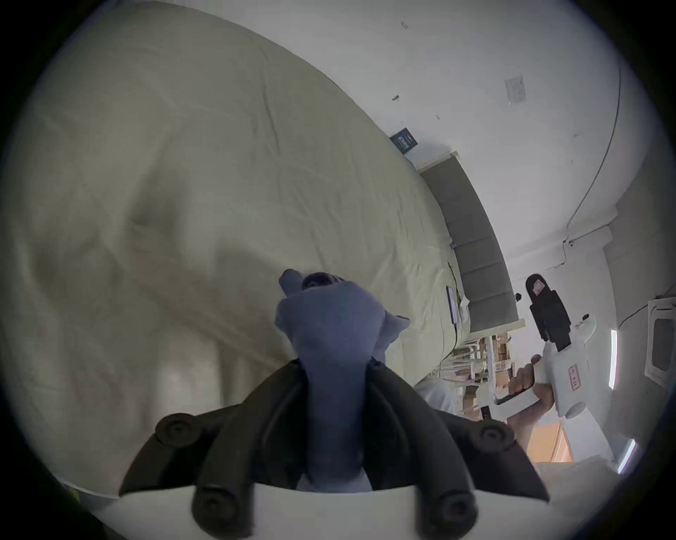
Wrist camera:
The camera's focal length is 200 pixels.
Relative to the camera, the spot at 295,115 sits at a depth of 281 millimetres.
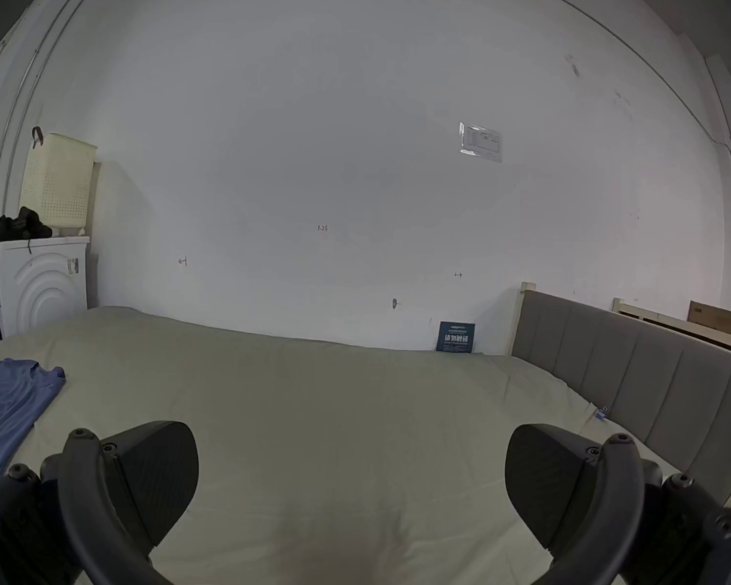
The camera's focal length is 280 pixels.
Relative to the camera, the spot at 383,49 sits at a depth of 999 millimetres.
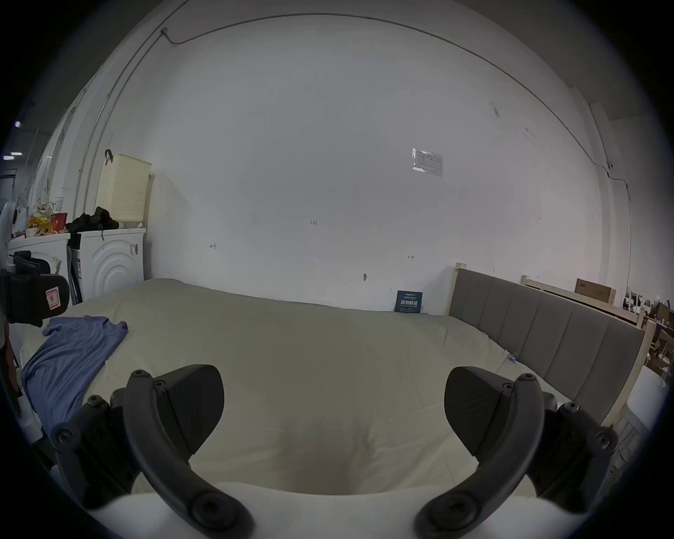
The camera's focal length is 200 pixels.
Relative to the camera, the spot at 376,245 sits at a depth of 1153 millimetres.
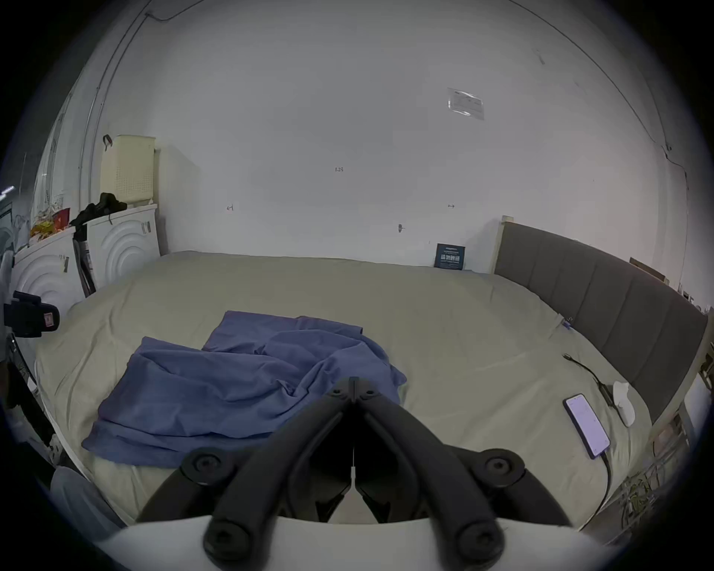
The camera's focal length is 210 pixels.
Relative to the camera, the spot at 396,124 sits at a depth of 869 millimetres.
